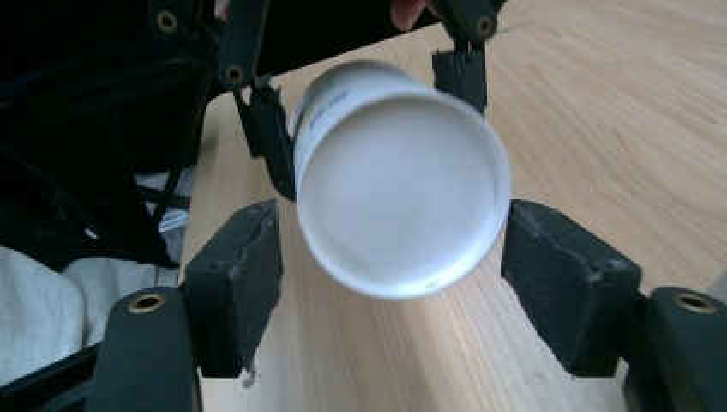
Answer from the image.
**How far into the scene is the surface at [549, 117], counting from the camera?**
0.308m

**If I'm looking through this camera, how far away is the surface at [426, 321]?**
0.213m

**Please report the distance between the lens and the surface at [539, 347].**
0.190m

